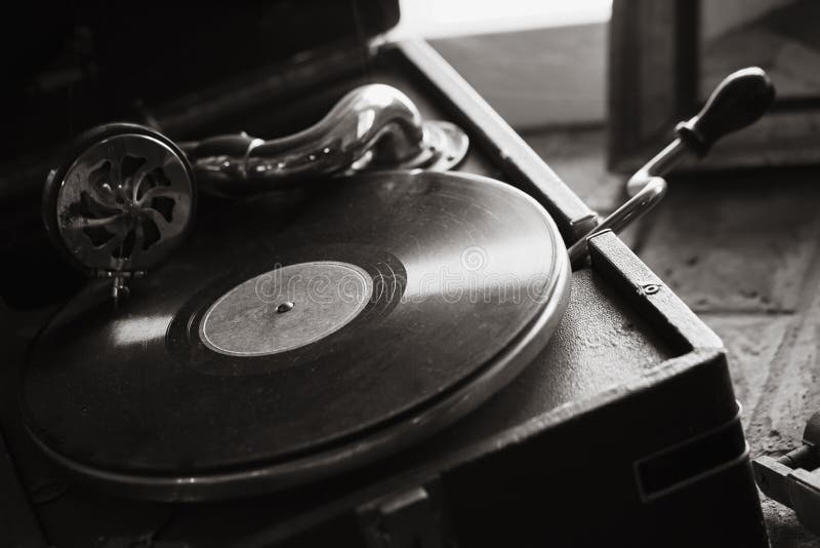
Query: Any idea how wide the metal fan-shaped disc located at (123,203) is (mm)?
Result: approximately 67 millimetres
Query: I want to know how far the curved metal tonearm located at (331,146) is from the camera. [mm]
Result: approximately 699 millimetres
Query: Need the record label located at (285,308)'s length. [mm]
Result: approximately 77 millimetres
